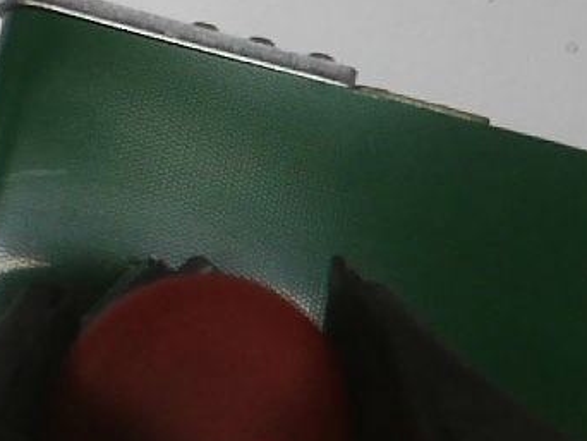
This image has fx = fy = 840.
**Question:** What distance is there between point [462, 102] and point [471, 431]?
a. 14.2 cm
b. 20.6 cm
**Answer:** b

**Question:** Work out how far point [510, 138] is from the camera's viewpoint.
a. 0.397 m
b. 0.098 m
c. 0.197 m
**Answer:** c

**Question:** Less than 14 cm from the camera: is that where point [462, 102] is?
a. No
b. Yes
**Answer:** a

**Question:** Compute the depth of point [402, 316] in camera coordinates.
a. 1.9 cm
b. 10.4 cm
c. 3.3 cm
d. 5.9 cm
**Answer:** b

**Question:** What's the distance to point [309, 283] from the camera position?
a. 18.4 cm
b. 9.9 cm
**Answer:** a

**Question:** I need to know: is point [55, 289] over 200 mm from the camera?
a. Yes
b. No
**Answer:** b

